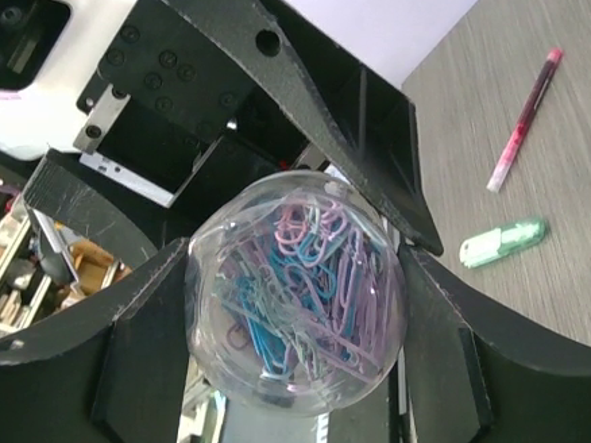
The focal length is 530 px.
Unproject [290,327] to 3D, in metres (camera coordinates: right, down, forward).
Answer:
(-0.001, 0.025, 0.128)

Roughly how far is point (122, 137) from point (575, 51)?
40.9cm

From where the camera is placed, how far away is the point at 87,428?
7.4cm

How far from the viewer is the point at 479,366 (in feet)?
0.26

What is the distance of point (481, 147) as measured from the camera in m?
0.52

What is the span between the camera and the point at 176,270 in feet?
0.39

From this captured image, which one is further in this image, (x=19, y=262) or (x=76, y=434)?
(x=19, y=262)

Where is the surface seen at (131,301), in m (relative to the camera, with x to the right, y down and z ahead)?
(-0.029, 0.014, 0.096)

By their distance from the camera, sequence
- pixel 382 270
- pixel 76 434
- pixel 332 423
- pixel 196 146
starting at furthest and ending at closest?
pixel 332 423 > pixel 196 146 > pixel 382 270 > pixel 76 434

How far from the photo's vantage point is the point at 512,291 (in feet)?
1.36

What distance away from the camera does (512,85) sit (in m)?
0.51

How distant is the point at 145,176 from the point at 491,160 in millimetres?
380

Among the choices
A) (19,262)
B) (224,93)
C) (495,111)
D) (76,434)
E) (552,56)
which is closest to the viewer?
(76,434)

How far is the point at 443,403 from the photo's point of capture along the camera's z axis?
10.1 centimetres

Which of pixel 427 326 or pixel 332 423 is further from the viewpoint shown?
pixel 332 423

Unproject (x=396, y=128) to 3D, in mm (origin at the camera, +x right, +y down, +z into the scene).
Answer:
(37, -34, 190)

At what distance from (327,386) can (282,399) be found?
0.01 meters

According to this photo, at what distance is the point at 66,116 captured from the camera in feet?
0.68

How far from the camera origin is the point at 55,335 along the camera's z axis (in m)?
0.08

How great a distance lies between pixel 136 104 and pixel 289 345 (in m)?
0.12

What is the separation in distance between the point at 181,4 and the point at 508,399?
146 mm

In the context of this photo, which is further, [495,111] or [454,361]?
[495,111]

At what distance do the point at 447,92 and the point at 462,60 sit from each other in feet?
0.14
